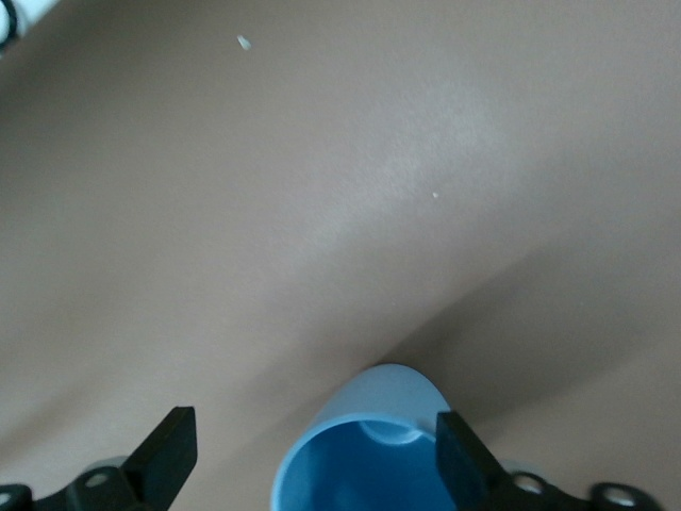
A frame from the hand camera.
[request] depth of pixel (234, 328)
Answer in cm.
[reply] Roughly 26.2cm
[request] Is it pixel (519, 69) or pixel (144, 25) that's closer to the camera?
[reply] Pixel (519, 69)
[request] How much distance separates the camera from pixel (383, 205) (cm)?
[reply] Roughly 23.6cm
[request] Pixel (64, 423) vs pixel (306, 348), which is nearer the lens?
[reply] Pixel (306, 348)
